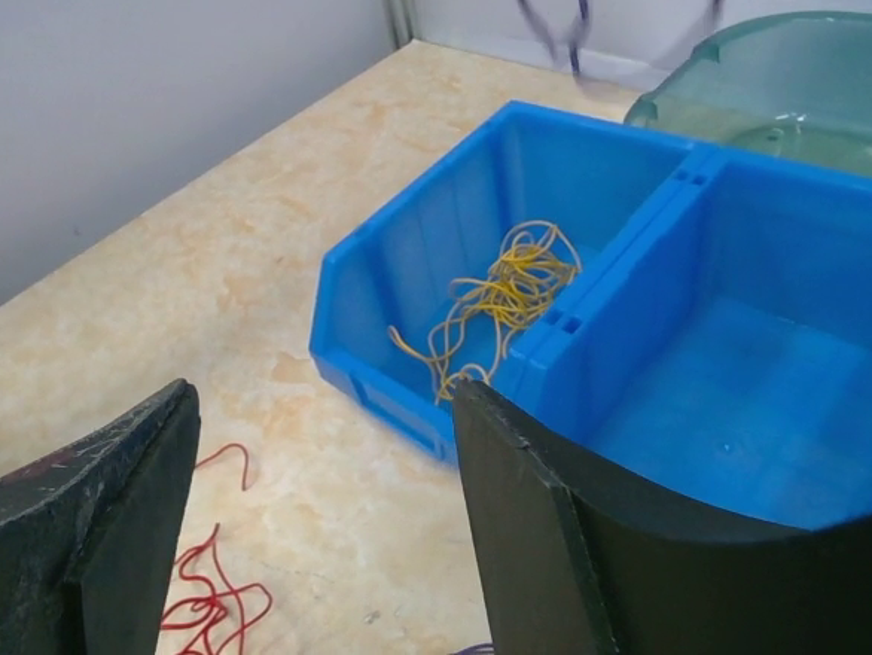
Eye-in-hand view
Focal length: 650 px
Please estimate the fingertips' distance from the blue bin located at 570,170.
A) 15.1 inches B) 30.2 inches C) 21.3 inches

A

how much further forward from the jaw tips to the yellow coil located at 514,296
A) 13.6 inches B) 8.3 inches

B

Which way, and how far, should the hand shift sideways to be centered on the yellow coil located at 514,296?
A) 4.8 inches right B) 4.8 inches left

A

